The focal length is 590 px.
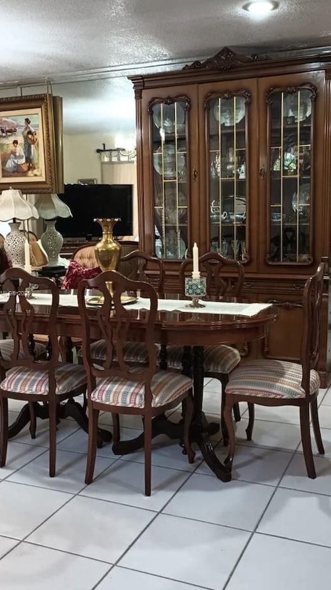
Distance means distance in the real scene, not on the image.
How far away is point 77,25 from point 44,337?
6.94 ft

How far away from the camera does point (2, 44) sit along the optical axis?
4171 millimetres

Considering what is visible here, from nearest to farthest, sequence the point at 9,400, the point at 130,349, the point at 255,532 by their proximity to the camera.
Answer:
1. the point at 255,532
2. the point at 130,349
3. the point at 9,400

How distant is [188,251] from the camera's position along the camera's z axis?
4.52 metres

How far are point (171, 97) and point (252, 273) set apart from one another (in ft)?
4.80

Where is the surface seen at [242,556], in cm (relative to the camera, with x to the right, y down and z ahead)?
(28, 94, 212)

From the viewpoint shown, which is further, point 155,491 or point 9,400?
point 9,400

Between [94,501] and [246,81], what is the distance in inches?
121

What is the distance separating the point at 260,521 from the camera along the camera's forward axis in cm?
235

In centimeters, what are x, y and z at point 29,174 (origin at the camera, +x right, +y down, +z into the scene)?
(-125, -110, 534)

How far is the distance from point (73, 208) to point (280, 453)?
600 centimetres

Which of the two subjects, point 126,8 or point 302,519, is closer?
point 302,519

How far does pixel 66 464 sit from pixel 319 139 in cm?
273

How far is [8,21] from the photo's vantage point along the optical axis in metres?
3.65

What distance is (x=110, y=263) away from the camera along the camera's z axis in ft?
10.3

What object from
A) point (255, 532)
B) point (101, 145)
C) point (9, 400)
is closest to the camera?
point (255, 532)

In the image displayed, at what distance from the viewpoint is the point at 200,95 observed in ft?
14.3

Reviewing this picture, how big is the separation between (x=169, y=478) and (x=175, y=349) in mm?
825

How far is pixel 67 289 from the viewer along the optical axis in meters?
3.69

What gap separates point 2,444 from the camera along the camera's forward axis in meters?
2.87

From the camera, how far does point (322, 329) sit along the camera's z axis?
4.08 metres

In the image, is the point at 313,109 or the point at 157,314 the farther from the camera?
the point at 313,109

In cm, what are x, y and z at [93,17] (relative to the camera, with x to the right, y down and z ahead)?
(-44, -170, 360)
